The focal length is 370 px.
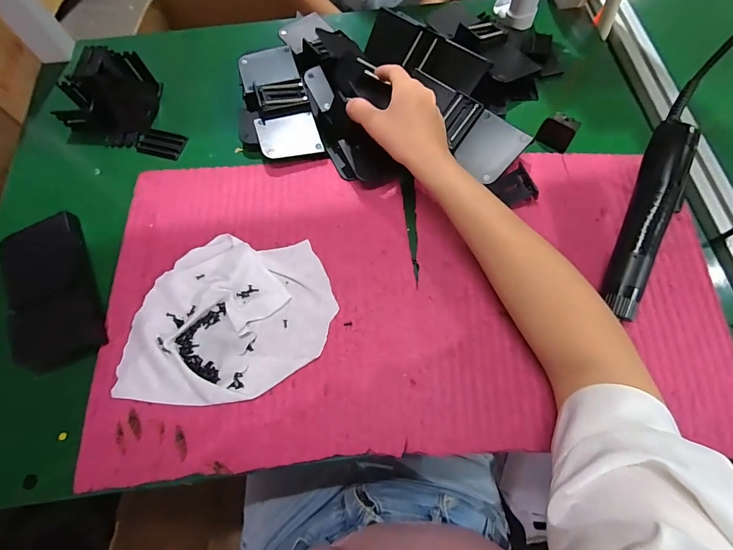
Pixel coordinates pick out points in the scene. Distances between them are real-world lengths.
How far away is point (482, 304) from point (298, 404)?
0.203 meters

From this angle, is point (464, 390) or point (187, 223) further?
point (187, 223)

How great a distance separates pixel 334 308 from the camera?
1.223ft

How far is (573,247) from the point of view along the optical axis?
387 millimetres

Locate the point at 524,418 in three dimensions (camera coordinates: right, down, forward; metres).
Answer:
(0.143, 0.130, 0.332)

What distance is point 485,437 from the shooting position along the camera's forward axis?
33.0 cm

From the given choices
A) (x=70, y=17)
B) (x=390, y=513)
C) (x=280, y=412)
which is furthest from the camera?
(x=70, y=17)

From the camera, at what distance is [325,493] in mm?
489

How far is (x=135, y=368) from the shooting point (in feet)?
1.158

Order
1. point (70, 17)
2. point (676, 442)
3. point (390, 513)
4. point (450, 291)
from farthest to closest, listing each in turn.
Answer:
point (70, 17) > point (390, 513) > point (450, 291) > point (676, 442)

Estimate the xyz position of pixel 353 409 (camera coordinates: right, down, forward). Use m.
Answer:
(-0.012, 0.124, 0.340)

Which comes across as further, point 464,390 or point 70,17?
point 70,17

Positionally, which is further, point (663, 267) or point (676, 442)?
point (663, 267)

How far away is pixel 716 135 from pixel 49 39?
1521 millimetres

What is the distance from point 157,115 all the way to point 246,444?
1.397 feet

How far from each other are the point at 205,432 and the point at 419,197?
319 mm

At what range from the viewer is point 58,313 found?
1.227 feet

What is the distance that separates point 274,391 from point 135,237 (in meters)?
0.236

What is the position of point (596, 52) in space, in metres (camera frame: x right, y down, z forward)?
(0.324, -0.313, 0.507)

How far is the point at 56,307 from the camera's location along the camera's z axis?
373 millimetres

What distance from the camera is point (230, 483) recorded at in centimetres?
83.5

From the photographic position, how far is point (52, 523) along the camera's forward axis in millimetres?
791

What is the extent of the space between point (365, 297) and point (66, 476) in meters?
0.311
